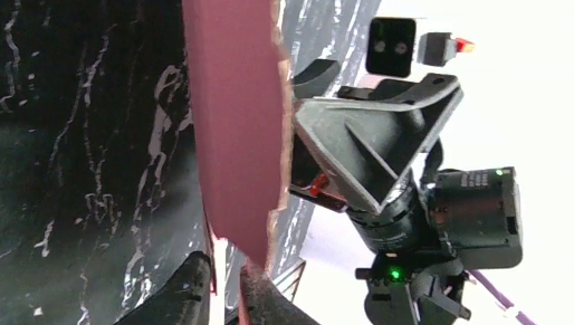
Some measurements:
Query: Tell me the distance from the camera to the spot at (445, 46). [inches] Just the number.
Result: 14.1
Query: Depth estimate for the spot at (467, 203), please. [inches] Just the number.
Result: 14.0
Query: The spot at (431, 181) and the spot at (542, 118): which of them is farther from the lens?
Result: spot at (542, 118)
Query: How far does the spot at (38, 300) sit from the spot at (538, 44)? [inches] Just the number.
Result: 28.4
